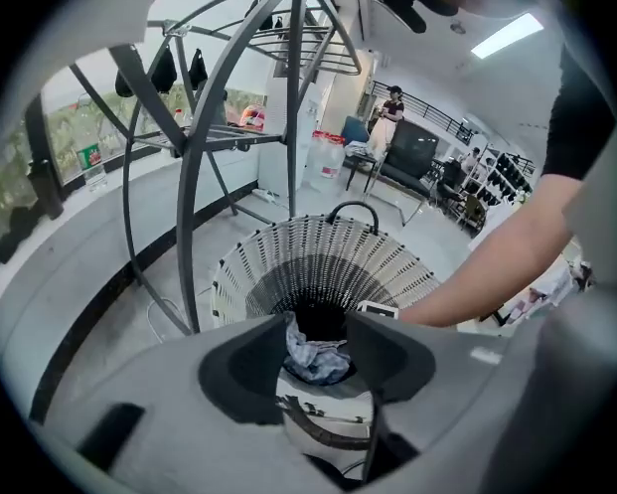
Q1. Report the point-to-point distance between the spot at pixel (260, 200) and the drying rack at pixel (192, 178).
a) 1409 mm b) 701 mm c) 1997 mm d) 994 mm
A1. d

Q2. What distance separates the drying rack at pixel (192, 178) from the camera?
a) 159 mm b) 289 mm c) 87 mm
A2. a

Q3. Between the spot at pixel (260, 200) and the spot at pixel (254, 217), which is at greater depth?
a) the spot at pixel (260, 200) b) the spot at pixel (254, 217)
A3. a

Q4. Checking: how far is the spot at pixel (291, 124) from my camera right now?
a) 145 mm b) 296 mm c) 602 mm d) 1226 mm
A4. b

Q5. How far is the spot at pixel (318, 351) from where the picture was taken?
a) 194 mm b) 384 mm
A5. b

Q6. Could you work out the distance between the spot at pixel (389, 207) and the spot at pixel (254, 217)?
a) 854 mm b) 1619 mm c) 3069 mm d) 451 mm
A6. b

